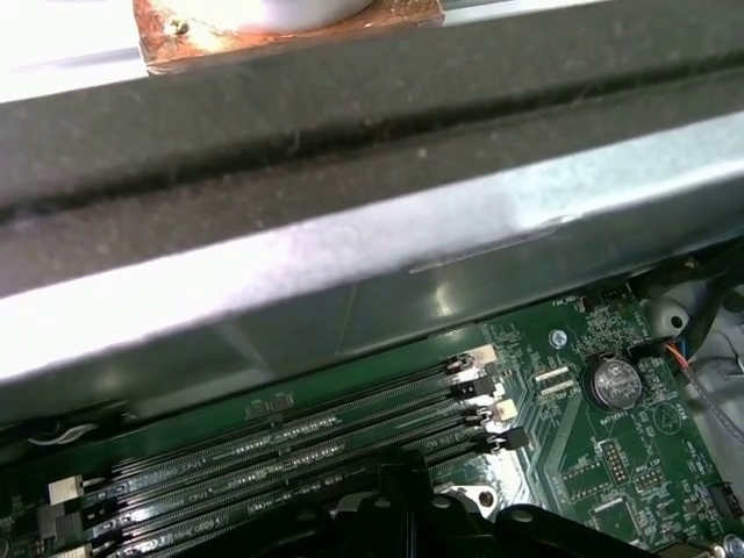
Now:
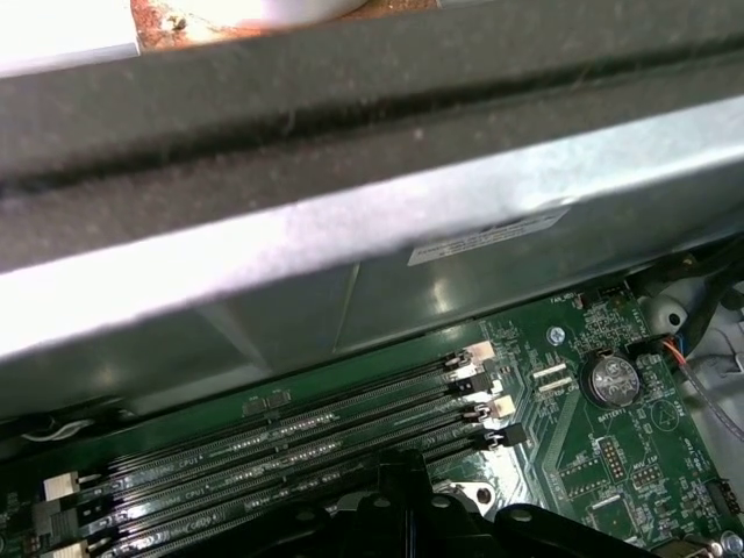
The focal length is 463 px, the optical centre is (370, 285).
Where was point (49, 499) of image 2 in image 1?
[53, 502]
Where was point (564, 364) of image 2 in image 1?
[566, 367]
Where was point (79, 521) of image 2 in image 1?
[83, 524]
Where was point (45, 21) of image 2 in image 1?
[49, 26]
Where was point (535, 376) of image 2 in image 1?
[537, 379]
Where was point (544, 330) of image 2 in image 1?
[546, 333]
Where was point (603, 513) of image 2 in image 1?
[606, 516]
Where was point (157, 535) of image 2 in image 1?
[161, 538]
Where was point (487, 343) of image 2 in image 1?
[489, 346]
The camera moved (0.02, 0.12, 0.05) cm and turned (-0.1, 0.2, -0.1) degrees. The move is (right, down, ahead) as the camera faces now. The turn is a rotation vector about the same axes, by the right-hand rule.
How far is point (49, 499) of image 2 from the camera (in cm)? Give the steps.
Match in image 1: (53, 502)
Lens distortion: small
With the camera's turn undone = (53, 502) rotated by (0.1, -0.2, 0.1) degrees = (51, 501)
Disparity in x = 51 − 49 = 2 px, too small to triangulate
Depth by eye ≈ 13.7 cm
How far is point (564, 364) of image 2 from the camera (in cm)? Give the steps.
Match in image 1: (566, 367)
Lens distortion: small
With the camera's turn undone = (566, 367) rotated by (0.1, -0.2, 0.1) degrees = (564, 366)
Disparity in y = 366 − 364 = 2 px, too small to triangulate
Depth by eye ≈ 18.8 cm
